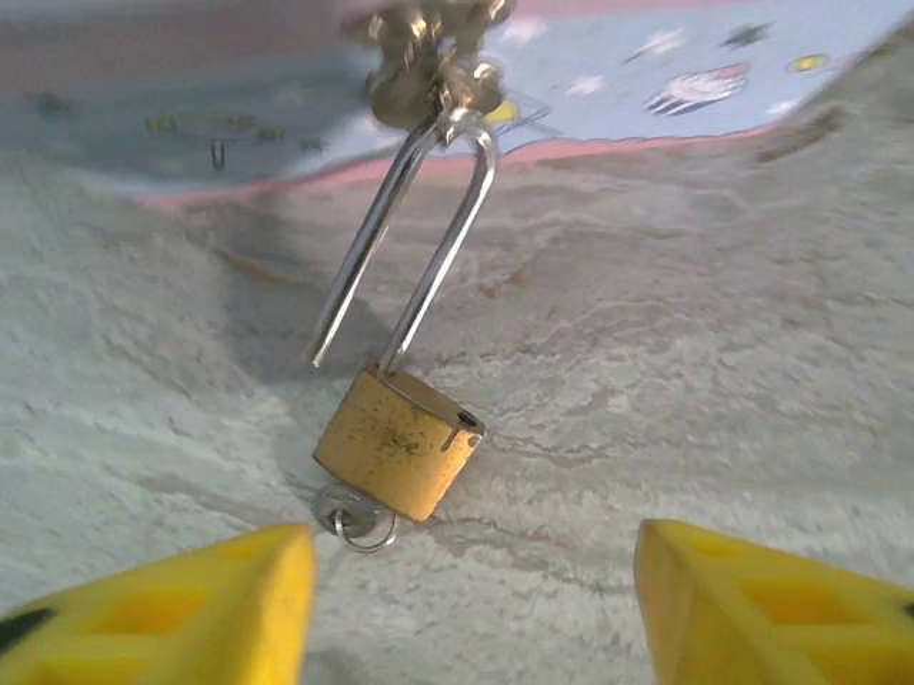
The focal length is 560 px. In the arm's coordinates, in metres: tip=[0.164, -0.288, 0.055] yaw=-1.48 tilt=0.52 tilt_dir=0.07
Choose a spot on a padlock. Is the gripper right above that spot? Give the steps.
Padlock: pixel (402, 447)
Going straight down, the gripper lands at: (470, 502)
Offset right in the image ≈ -0.015 m
Offset up in the image ≈ 0.015 m
Image right, in the arm's axes = (cos(yaw), sin(yaw)) = (cos(-1.48), sin(-1.48)) = (0.091, -0.996)
Image up, in the arm's axes = (-sin(yaw), cos(yaw)) = (0.996, 0.091)
Move = offset right · image right + offset up · image up = -0.015 · (0.091, -0.996) + 0.015 · (0.996, 0.091) = (0.014, 0.016) m
New position = tip + move = (0.164, -0.288) + (0.014, 0.016) = (0.178, -0.272) m
Distance to move = √(0.014² + 0.016²) = 0.021 m
Lined up (within 0.02 m)? 0.021 ≥ 0.02, so no
